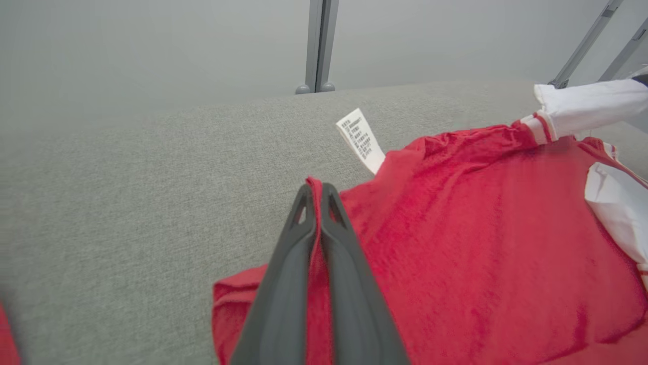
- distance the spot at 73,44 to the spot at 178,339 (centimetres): 57.3
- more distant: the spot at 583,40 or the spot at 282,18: spot at 583,40
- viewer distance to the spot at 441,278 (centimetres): 15.4
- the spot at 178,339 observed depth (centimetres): 12.2
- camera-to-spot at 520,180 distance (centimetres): 22.5
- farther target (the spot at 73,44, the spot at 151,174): spot at 73,44
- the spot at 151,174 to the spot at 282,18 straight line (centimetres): 45.6
